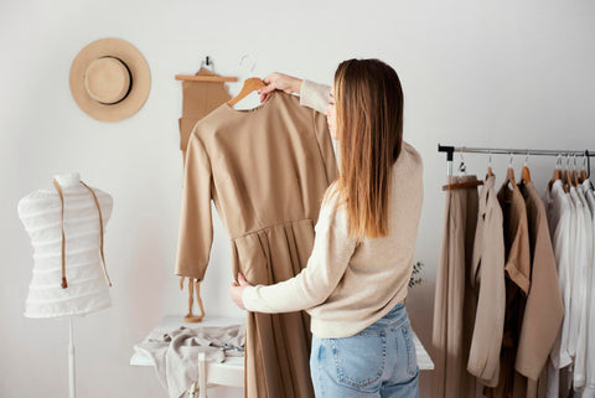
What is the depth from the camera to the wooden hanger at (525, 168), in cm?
220.4
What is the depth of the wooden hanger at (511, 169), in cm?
221.1
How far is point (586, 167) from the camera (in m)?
2.264
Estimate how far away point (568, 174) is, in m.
2.225
